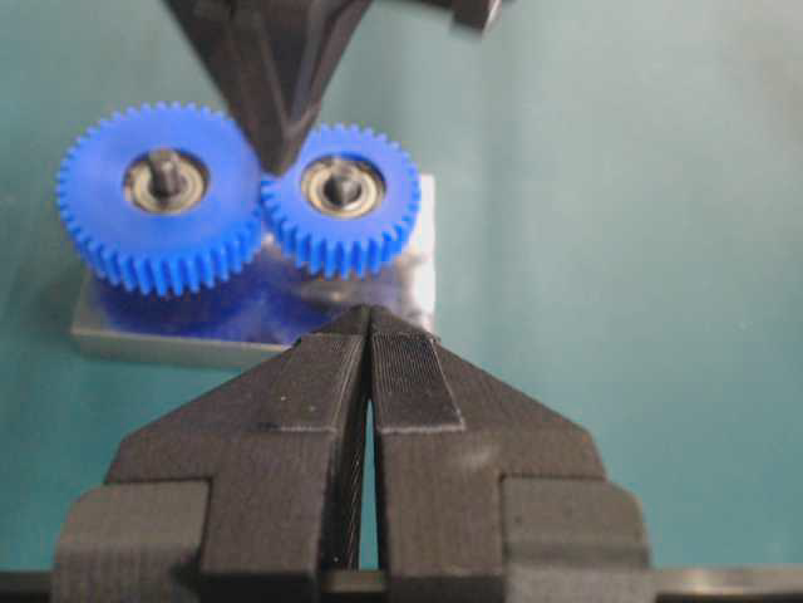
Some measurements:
As far as I can tell, the small gear @ x=341, y=212 is 305 mm from the camera.
The real-world width of the larger blue gear @ x=143, y=251 is close to 75 mm.
The distance from the camera to the larger blue gear @ x=143, y=251 comes out to 291 mm.
